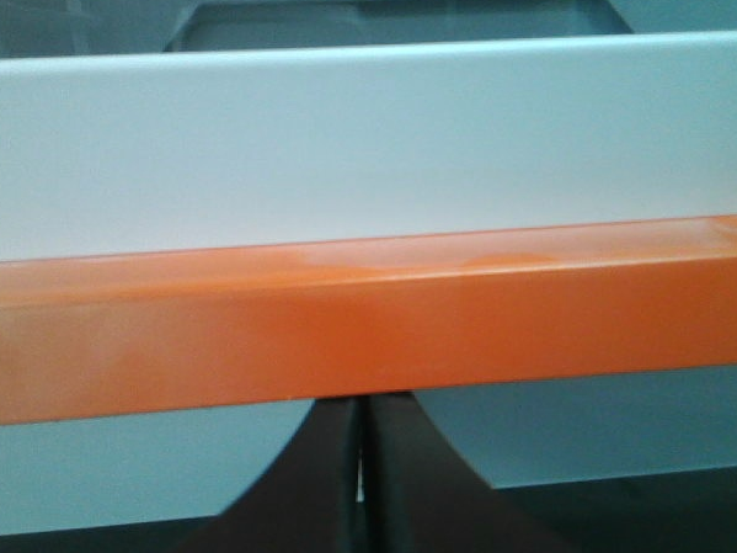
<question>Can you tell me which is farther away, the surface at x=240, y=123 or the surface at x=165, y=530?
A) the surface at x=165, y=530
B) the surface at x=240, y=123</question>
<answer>A)</answer>
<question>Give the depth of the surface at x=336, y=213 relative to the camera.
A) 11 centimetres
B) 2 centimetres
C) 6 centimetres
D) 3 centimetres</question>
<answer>A)</answer>
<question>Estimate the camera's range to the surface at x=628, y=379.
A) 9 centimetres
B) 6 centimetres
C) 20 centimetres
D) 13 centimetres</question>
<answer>C)</answer>
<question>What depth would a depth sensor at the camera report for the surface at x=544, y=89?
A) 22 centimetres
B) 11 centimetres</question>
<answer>B)</answer>
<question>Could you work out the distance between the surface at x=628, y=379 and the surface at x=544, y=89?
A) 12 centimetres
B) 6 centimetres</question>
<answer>A)</answer>
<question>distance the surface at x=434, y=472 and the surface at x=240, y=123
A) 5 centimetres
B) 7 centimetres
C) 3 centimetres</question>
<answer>B)</answer>
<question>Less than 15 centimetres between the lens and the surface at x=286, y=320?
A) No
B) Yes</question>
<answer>B)</answer>
